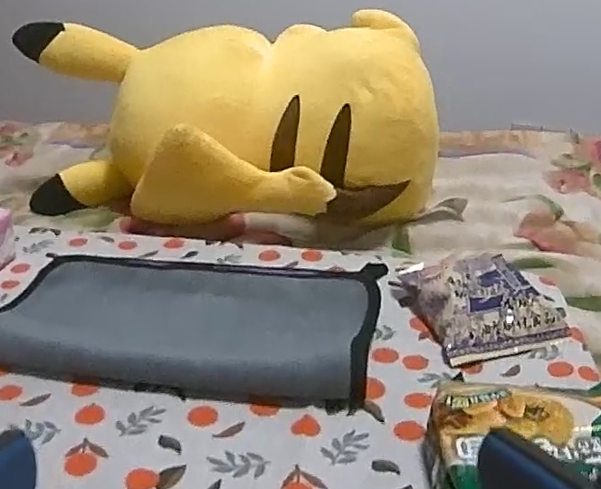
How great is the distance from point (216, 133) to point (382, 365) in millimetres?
337

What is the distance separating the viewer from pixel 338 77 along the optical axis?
70.2 cm

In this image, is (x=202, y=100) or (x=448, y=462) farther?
(x=202, y=100)

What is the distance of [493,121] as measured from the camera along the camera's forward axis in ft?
5.673

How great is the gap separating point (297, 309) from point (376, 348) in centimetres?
7.1

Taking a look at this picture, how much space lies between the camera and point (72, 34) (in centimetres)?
73.7

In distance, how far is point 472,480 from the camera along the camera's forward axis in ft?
1.067

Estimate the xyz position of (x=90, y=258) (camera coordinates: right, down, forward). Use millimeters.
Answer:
(-197, 12, 612)

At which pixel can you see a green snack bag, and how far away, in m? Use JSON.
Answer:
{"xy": [542, 417], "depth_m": 0.371}

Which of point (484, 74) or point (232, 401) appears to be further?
point (484, 74)

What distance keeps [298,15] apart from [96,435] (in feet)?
4.857

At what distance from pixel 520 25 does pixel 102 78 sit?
1.237 m

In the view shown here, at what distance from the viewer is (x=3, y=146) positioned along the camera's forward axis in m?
0.994

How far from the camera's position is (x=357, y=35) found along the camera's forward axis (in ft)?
2.390

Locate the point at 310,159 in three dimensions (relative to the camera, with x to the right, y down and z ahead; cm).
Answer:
(1.0, -9.0, 71.0)

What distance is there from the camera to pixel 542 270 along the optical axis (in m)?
0.660

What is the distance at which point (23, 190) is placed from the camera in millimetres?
866

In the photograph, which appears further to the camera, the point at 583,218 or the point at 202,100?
the point at 583,218
